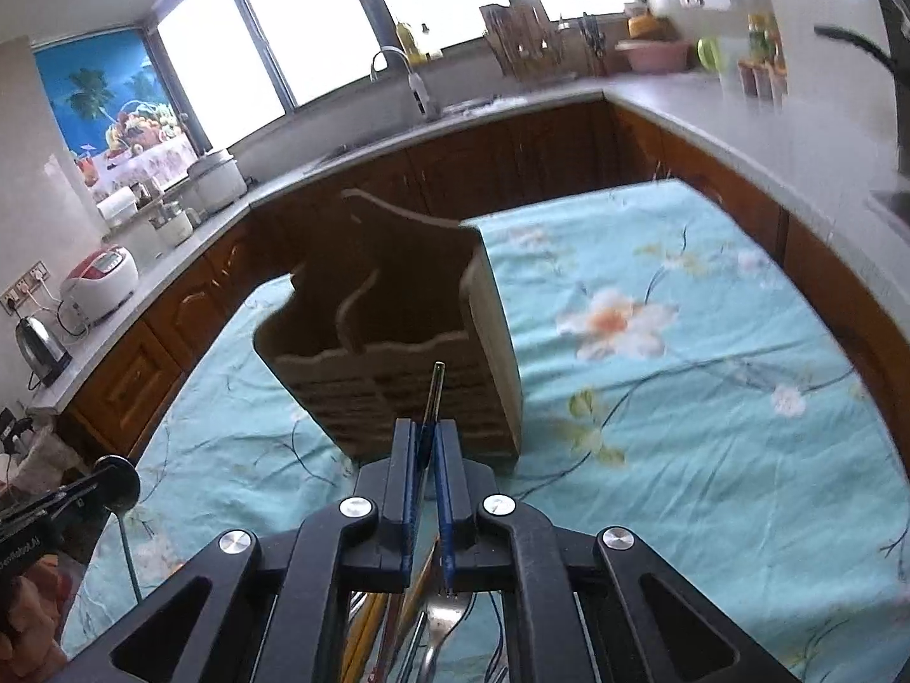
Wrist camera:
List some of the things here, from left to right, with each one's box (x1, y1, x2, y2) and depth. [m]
- white rice cooker: [60, 246, 138, 325], 0.994 m
- white rice cooker: [187, 149, 247, 215], 1.714 m
- chrome faucet: [370, 46, 441, 121], 1.526 m
- pink plastic basin: [616, 40, 690, 74], 1.048 m

